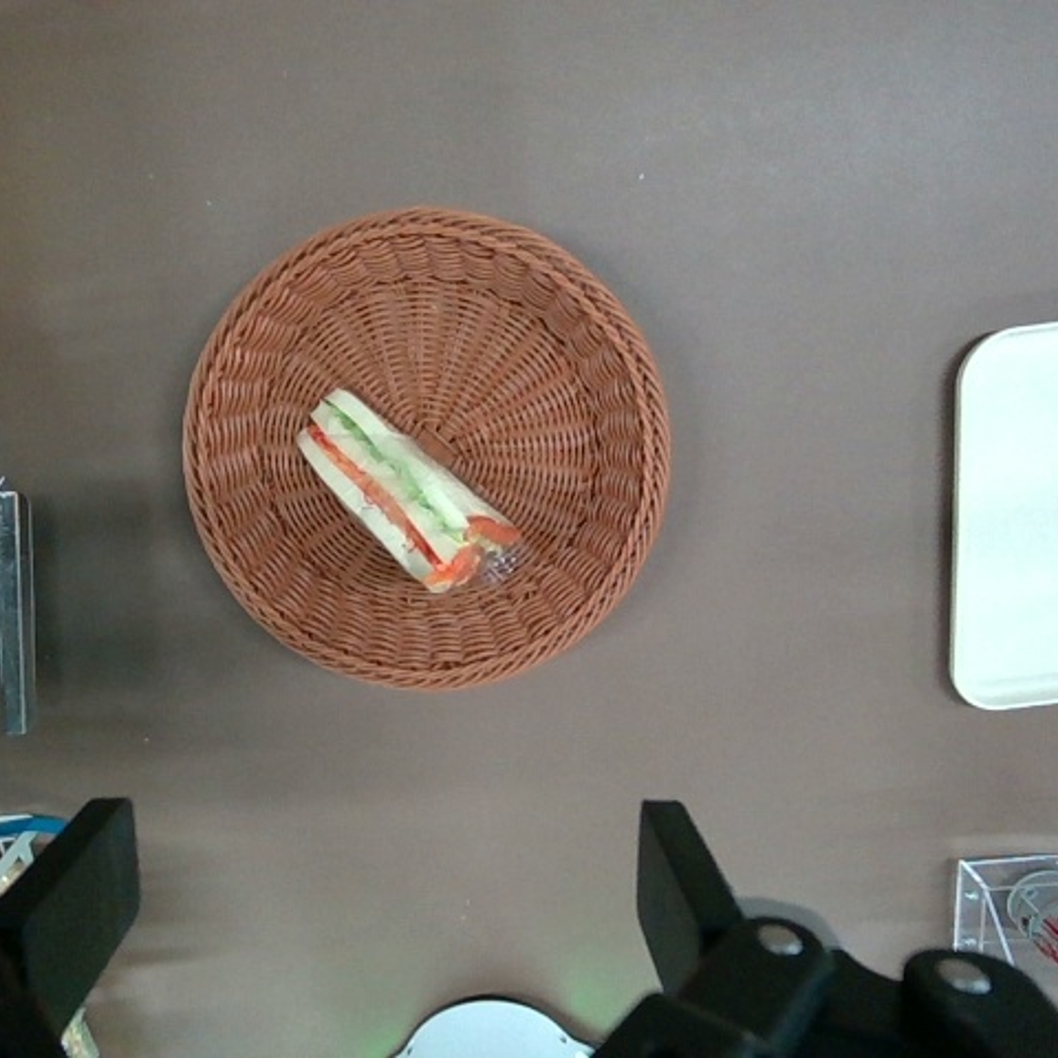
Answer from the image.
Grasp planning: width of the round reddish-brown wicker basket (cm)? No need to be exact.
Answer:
29
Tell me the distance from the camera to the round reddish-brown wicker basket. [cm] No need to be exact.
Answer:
53
